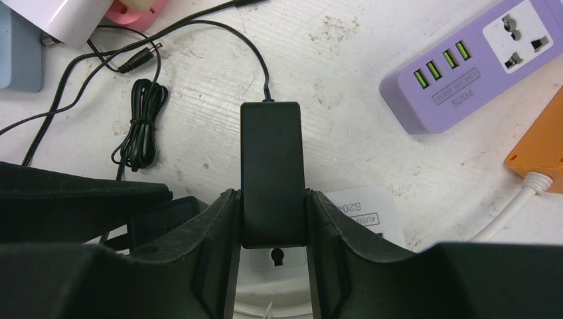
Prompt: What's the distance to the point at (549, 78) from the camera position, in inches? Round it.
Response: 8 in

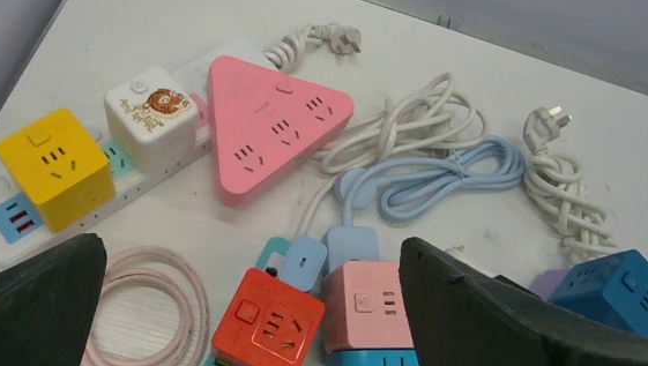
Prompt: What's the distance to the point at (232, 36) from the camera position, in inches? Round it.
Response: 21 in

